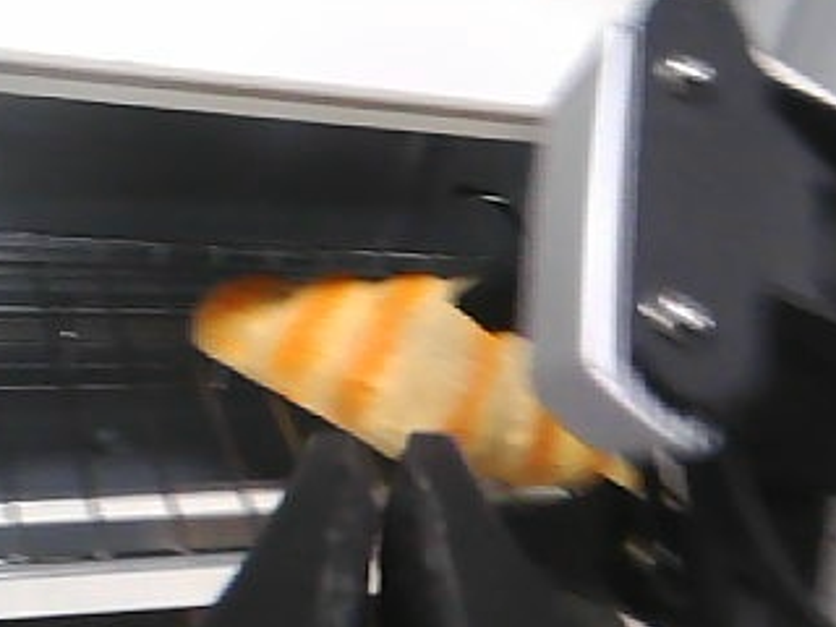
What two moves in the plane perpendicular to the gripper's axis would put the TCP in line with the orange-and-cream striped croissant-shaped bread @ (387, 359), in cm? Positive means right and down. 0.5, 13.3
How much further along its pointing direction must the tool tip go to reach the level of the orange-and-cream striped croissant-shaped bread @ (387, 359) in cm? 26.9
